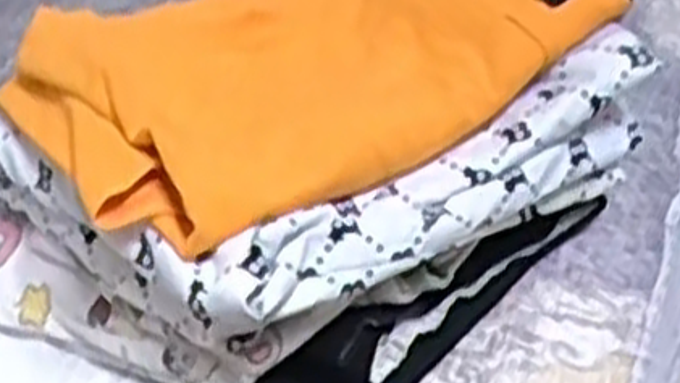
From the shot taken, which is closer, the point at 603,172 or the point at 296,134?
the point at 296,134

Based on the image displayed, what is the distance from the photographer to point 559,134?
0.563 metres

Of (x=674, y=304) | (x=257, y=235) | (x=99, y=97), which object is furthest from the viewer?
(x=674, y=304)

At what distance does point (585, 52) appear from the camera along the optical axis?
572 mm

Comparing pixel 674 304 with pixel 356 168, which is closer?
pixel 356 168

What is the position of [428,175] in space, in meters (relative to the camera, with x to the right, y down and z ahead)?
(0.041, -0.007, 0.555)

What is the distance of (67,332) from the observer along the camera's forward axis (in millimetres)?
600

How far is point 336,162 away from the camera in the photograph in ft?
1.761

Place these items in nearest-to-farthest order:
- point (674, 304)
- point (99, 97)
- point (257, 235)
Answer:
point (257, 235)
point (99, 97)
point (674, 304)

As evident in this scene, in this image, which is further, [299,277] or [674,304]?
[674,304]

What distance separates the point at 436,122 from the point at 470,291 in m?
0.096

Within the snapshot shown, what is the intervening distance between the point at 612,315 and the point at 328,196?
17.6cm

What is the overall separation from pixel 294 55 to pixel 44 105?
124 mm

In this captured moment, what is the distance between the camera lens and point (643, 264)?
64.1 cm

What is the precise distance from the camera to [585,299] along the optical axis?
2.005 feet

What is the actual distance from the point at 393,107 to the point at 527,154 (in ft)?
0.216

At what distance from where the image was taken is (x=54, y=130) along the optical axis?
0.564 meters

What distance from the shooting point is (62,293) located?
60.5 cm

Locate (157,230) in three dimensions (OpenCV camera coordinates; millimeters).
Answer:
(-79, 17, 518)

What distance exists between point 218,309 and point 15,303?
0.562 feet

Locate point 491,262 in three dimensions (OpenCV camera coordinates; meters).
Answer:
(0.075, 0.035, 0.598)

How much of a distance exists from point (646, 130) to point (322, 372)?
269 mm

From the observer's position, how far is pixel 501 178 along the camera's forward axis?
0.553 meters
